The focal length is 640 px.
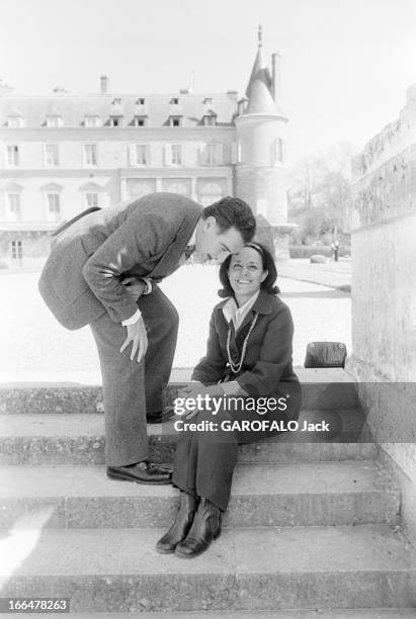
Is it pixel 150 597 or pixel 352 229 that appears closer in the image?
pixel 150 597

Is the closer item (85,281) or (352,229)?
(85,281)

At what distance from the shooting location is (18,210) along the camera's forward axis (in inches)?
1917

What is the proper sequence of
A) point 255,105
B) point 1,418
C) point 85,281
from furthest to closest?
point 255,105, point 1,418, point 85,281

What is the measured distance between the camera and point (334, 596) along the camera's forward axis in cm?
260

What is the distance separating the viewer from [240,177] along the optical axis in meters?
47.9

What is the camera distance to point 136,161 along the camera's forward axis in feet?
162

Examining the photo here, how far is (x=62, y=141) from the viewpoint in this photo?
163 ft

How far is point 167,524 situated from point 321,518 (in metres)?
0.71

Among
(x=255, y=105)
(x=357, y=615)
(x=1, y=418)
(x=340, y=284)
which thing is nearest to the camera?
(x=357, y=615)

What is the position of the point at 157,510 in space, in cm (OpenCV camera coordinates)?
(-23, 93, 295)

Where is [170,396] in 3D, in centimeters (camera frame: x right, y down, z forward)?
(-22, 51, 373)

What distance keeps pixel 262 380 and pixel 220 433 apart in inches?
13.6

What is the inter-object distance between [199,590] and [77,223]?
1.79 m

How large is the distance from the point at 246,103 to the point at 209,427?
161 feet

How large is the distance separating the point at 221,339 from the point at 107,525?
1.05 m

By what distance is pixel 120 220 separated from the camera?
120 inches

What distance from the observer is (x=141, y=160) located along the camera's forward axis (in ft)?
163

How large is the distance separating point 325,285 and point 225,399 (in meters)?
13.8

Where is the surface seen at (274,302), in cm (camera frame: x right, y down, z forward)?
(33, -3, 318)

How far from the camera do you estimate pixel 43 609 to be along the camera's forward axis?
257cm

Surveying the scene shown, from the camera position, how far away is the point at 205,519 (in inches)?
108

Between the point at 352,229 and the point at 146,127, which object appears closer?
the point at 352,229
